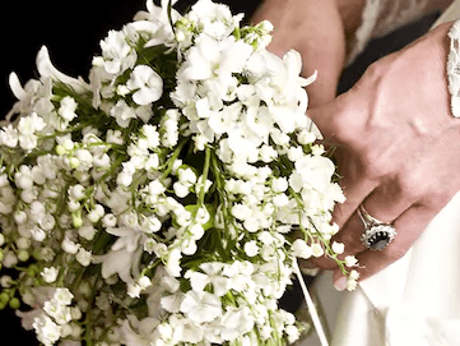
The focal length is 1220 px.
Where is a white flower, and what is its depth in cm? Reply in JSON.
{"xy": [201, 307], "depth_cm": 59.5}
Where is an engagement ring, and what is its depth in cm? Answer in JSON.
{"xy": [375, 231], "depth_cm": 68.6}
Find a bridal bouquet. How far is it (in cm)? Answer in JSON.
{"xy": [167, 252], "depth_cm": 58.4}
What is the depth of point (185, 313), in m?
0.60
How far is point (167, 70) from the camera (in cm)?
60.8
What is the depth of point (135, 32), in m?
0.61
